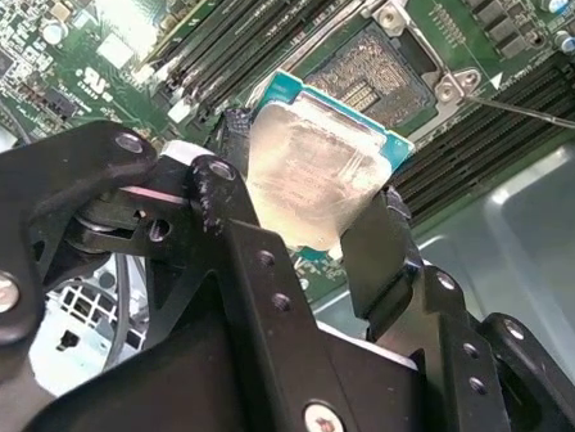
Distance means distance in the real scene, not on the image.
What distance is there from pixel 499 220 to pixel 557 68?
0.257 feet

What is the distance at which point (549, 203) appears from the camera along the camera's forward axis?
0.254m

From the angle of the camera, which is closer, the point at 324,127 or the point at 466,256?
the point at 324,127

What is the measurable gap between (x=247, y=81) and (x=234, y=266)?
176mm

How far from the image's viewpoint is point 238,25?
0.225 metres

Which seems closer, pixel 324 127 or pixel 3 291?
pixel 3 291

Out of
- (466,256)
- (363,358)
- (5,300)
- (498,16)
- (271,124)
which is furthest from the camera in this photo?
(466,256)

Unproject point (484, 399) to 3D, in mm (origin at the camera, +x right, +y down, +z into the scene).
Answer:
(32, 30, 85)

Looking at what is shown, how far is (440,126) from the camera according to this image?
257 mm

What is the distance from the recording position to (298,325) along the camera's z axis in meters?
0.077

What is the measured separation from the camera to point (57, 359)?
0.774 feet

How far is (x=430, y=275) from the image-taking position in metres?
0.123

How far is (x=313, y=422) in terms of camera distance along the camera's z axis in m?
0.063

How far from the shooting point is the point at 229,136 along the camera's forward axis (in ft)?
0.437

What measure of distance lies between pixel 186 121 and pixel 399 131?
10.5cm

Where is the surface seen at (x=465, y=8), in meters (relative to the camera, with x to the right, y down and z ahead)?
(0.078, -0.091, 0.224)

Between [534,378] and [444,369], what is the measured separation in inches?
1.08

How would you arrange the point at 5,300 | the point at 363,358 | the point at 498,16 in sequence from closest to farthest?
the point at 5,300
the point at 363,358
the point at 498,16

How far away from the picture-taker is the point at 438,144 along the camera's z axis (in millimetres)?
261

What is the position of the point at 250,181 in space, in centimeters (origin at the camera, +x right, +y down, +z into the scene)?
(-1.1, -1.0, 14.8)

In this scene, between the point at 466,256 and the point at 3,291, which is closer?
the point at 3,291

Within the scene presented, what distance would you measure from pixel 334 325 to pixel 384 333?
0.631 feet
